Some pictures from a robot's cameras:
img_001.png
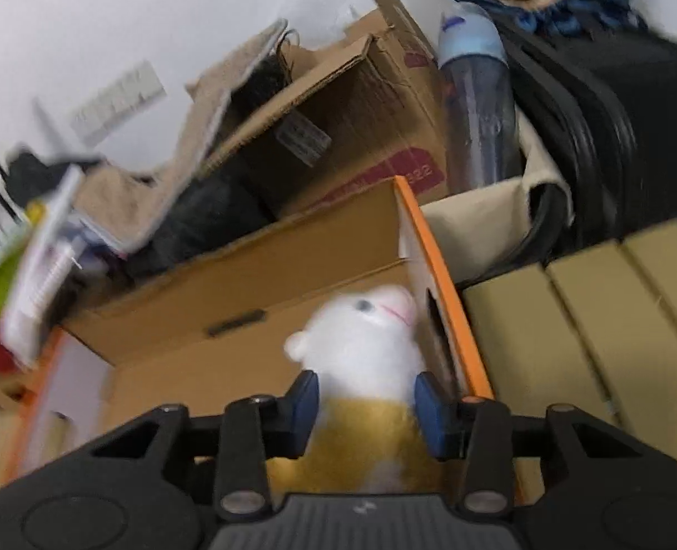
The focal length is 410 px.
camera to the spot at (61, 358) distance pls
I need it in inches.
12.1
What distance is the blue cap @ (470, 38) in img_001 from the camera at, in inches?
13.2
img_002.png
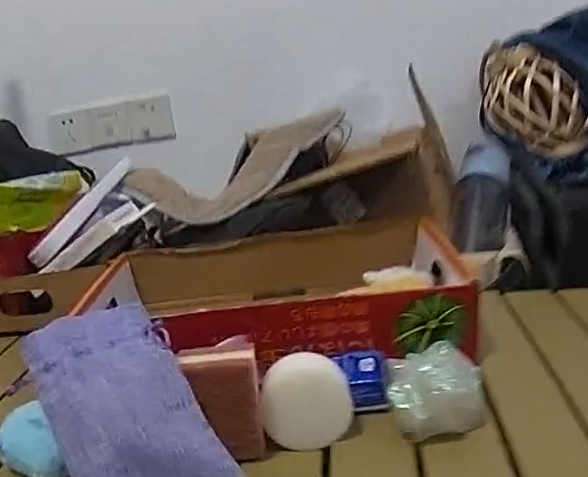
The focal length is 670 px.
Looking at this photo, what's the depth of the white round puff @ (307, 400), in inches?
16.7
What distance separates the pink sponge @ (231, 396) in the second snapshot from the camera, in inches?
16.3
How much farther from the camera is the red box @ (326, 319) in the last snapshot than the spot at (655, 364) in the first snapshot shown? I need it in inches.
13.3
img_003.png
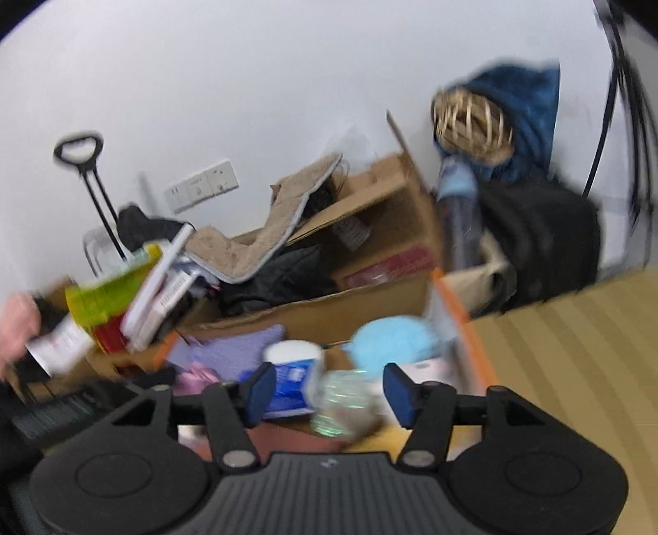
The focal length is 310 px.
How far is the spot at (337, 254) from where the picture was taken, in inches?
20.1
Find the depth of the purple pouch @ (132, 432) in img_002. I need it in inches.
14.2
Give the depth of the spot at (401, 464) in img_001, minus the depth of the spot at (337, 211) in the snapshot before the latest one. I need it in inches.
-29.9
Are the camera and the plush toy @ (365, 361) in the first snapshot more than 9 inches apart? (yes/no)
No.
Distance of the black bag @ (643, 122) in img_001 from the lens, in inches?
13.6
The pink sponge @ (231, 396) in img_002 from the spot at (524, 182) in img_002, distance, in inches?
22.3
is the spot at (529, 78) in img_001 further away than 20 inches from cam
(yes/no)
No.
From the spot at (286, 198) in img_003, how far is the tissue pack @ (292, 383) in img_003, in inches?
14.3
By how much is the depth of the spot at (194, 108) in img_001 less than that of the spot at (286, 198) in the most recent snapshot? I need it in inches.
3.0
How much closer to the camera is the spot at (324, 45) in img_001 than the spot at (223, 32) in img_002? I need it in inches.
23.4
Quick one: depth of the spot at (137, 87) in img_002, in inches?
50.1
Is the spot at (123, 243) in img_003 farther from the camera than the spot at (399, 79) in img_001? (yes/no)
Yes.
